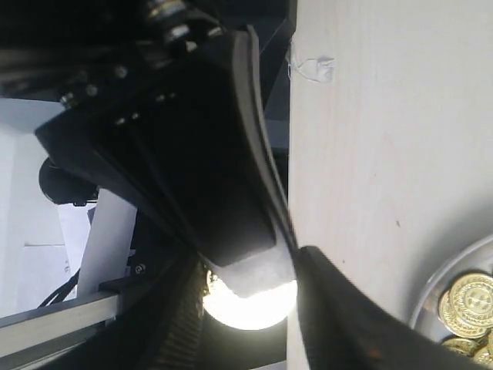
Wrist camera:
How must the plate seen at 474,258 translate in the camera frame (left/right, up/down, forward/back) to arrive where the edge-on coin seen at 463,346 is? (Unit: mm) Use signs: + is right and up and forward. Answer in JSON.
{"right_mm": -8, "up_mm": -58, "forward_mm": -1}
Would translating the gold coin seen at 464,331 in the image's +x direction increase its horizontal distance from the gripper? Answer in JSON.
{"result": true}
Against the gold coin seen at 464,331, is the plate seen at 474,258 down or up in the picture? Answer in JSON.
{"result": "up"}
Along the gripper's pointing axis, does a displacement of 200 mm bring the fingertips beyond the plane level with the gold coin seen at 464,331? Answer in JSON.
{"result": true}
